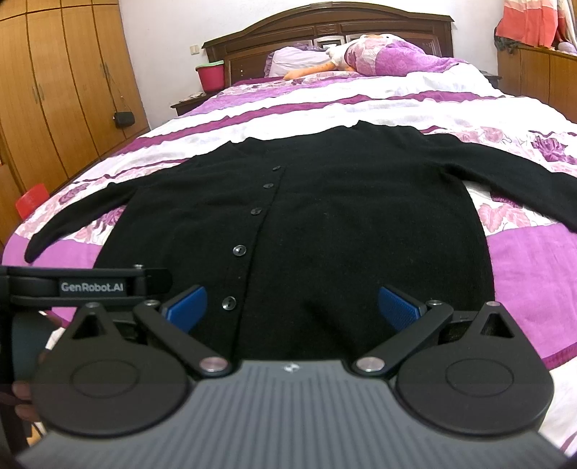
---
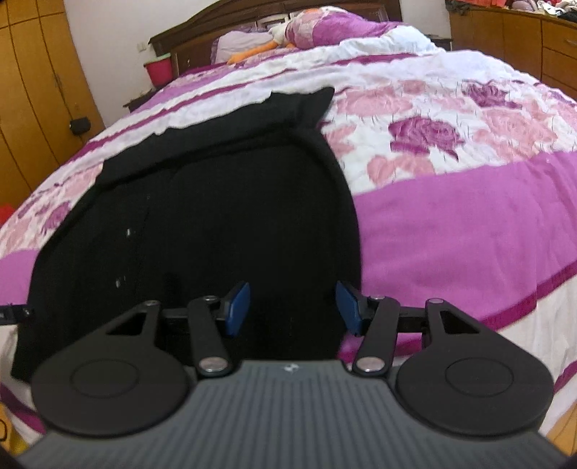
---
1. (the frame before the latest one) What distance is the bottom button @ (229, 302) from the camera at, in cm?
Around 20.4 cm.
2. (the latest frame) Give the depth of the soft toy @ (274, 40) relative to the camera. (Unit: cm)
Somewhere near 136.1 cm.
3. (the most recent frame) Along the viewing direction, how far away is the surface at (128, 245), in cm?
I'd estimate 22.0 cm.
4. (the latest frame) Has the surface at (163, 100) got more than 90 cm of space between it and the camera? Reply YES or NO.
YES
